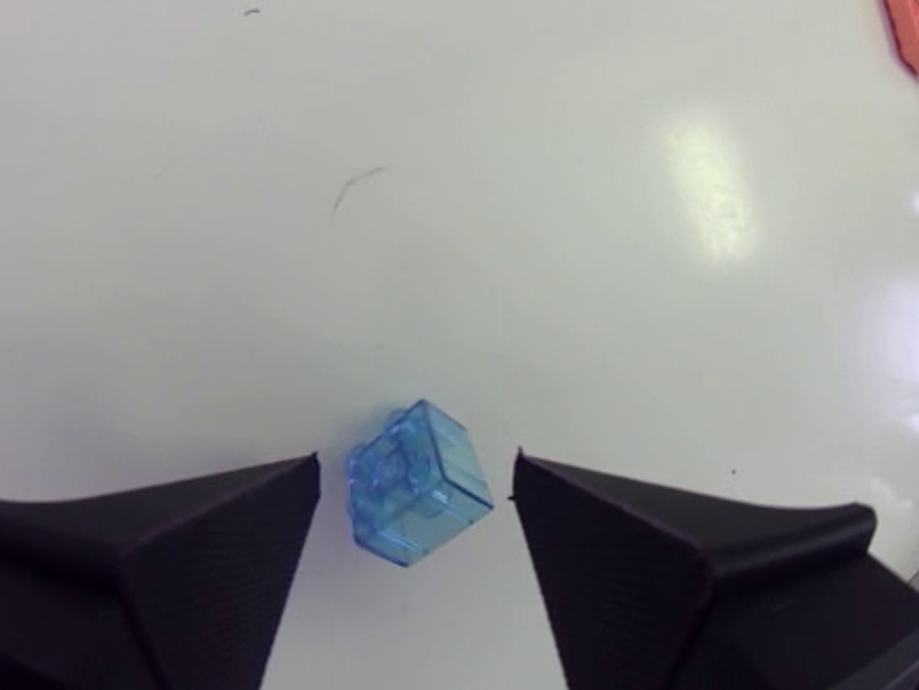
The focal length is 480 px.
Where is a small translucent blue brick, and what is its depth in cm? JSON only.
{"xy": [418, 487], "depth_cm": 12.1}
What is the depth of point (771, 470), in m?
0.145
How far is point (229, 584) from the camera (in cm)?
7.5
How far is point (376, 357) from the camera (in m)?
0.141
